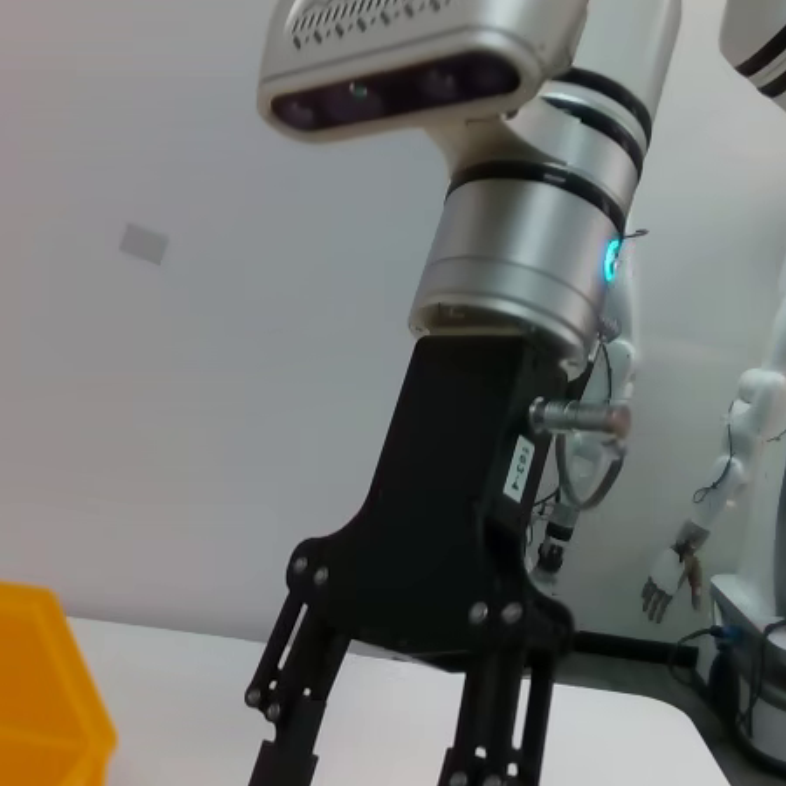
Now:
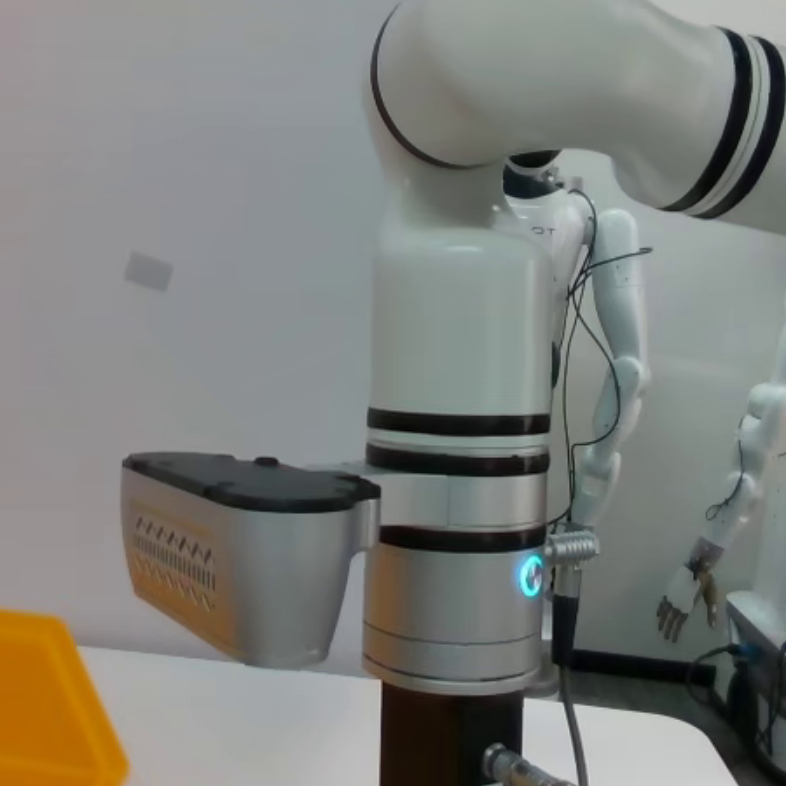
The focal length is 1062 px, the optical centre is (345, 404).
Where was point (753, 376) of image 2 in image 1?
[744, 361]
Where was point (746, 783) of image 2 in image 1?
[726, 763]
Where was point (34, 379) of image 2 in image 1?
[26, 349]
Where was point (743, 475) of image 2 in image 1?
[731, 460]
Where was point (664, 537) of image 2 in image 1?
[651, 519]
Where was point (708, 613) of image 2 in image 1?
[692, 596]
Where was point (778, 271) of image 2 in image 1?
[772, 256]
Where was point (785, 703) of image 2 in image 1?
[766, 685]
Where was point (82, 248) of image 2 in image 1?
[78, 218]
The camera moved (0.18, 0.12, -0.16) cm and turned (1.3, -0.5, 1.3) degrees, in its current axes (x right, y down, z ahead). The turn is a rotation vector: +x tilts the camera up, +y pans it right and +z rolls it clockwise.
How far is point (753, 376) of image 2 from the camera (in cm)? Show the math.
Same point in image 1: (744, 361)
Lens distortion: small
With the camera's turn undone = (744, 361) rotated by (-1.3, 0.5, -1.3) degrees = (753, 376)
Disparity in x = 753 - 753 = 0 px, too small to triangulate
Depth by eye ≈ 267.8 cm
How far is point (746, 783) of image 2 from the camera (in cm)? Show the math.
Same point in image 1: (726, 763)
Lens distortion: small
With the camera's turn undone = (726, 763) rotated by (-1.3, 0.5, -1.3) degrees = (748, 782)
Disparity in x = 748 - 746 = 2 px, too small to triangulate
Depth by eye ≈ 235.3 cm
